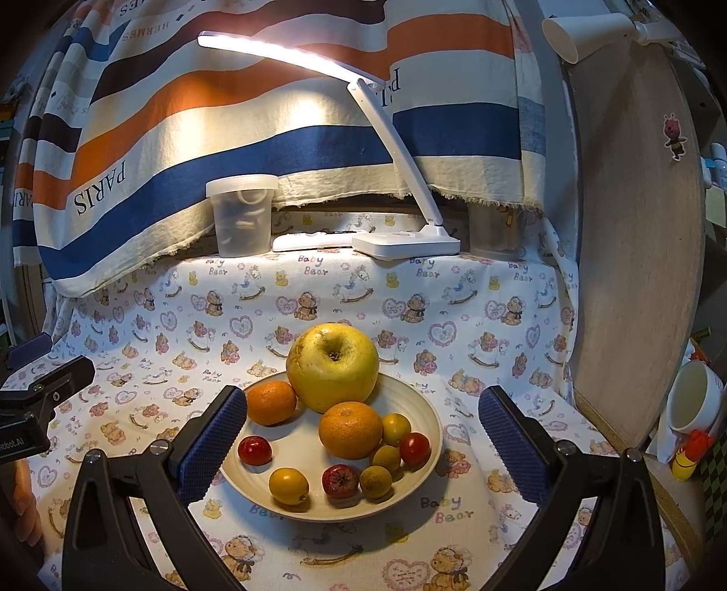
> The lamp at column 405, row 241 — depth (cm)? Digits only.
31.6
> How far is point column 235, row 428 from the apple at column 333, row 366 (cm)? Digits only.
14.7
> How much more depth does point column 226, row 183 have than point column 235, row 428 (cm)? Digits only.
21.0
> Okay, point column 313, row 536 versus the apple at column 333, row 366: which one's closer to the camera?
point column 313, row 536
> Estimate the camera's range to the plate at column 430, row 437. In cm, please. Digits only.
21.4
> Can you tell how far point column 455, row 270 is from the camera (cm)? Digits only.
32.3
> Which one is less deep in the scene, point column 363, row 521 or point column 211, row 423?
point column 211, row 423
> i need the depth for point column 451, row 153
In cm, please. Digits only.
27.3
